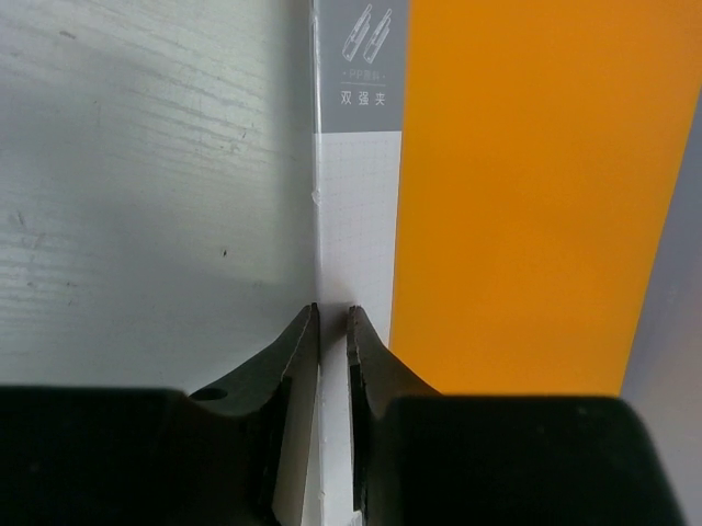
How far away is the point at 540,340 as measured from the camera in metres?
0.23

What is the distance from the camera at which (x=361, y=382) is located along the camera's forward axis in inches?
3.34

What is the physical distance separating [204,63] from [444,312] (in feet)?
0.44

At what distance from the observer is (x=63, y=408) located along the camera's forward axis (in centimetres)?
3.3

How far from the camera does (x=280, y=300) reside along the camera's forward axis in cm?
15.2

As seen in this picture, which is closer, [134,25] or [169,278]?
[134,25]

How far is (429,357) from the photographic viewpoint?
7.73 inches

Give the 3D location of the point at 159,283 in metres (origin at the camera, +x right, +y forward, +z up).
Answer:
(-0.058, 0.130, -0.004)

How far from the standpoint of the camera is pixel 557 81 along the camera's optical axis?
182 millimetres

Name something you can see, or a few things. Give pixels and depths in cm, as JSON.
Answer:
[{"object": "orange cover", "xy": [516, 196], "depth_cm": 19.1}, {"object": "white spine strip", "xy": [358, 219], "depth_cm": 14.8}]

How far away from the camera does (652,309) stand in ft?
0.96

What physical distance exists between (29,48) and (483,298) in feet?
0.60

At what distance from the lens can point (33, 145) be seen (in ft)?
0.34

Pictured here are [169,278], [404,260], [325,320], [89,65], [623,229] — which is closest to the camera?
[89,65]

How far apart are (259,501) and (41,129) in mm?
102

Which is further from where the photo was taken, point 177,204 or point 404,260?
point 404,260

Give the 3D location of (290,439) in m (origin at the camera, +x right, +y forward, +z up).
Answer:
(-0.012, 0.084, -0.033)

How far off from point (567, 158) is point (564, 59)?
0.04 metres
